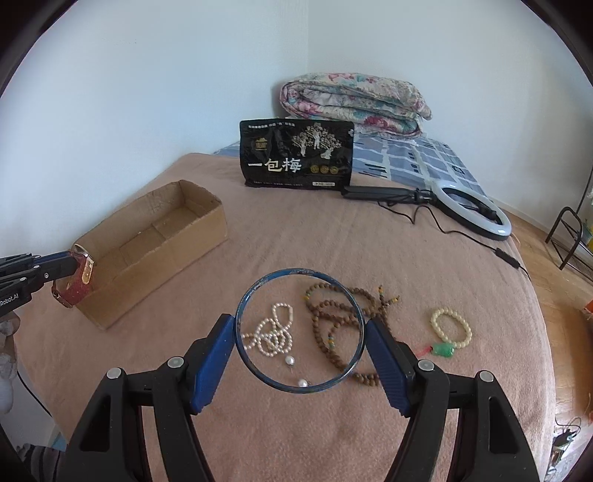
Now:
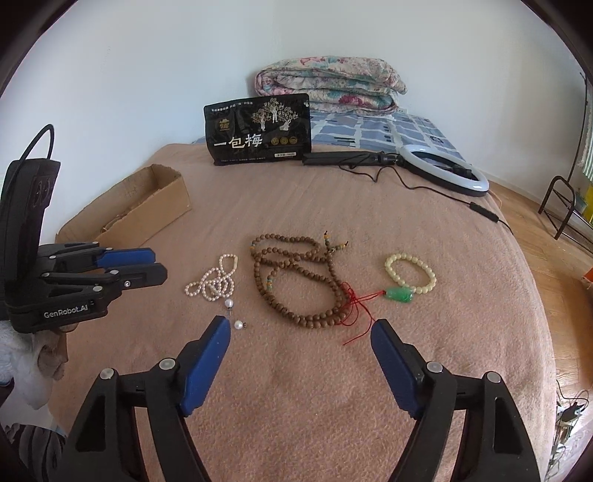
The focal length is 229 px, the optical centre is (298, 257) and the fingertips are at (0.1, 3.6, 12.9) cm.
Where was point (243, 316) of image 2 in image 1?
[306, 374]
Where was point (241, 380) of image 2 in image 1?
[308, 437]
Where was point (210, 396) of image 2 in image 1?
[277, 452]
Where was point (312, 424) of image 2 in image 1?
[372, 468]
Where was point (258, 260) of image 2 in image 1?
[316, 314]
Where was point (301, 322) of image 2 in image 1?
[364, 381]
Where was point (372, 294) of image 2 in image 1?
[422, 351]
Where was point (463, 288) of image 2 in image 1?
[492, 340]
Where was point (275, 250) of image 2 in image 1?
[332, 303]
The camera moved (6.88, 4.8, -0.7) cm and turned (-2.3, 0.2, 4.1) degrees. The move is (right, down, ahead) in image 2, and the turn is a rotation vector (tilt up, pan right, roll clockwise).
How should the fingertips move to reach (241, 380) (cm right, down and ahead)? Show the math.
In image 1: (308, 437)
Lens distortion: too large to triangulate
Estimated depth ≈ 17.2 cm
Right of the camera ≈ -4.9 cm
Down from the camera ≈ 10.5 cm
From the fingertips = (right, down, depth) - fingertips = (-4.9, 10.5, 17.2) - (0.1, 3.6, 12.9) = (-5.0, 6.9, 4.3) cm
Would the fingertips close on that exact spot? no
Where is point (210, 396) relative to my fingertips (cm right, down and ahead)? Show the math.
In image 1: (277, 452)
Lens distortion: too large to triangulate
Estimated depth ≈ 16.0 cm
Right of the camera ≈ -7.5 cm
Down from the camera ≈ 11.9 cm
From the fingertips = (right, down, depth) - fingertips = (-7.5, 11.9, 16.0) - (0.1, 3.6, 12.9) = (-7.6, 8.3, 3.1) cm
Would the fingertips close on that exact spot? no
